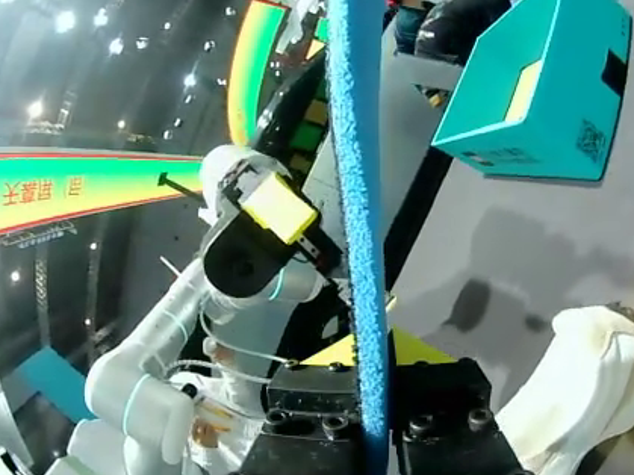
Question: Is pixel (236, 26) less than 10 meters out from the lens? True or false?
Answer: true

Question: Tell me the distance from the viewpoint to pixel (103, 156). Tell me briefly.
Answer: Estimated at 4.72 meters.

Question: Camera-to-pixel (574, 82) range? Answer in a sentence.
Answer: I'd estimate 0.25 meters.

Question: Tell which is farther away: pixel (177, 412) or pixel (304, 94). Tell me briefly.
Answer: Probably pixel (304, 94).

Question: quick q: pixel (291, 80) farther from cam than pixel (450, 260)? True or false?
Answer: true

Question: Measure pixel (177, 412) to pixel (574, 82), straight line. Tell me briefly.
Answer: About 0.71 meters, straight-line.

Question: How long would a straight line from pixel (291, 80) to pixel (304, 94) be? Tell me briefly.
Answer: 0.19 meters or so.

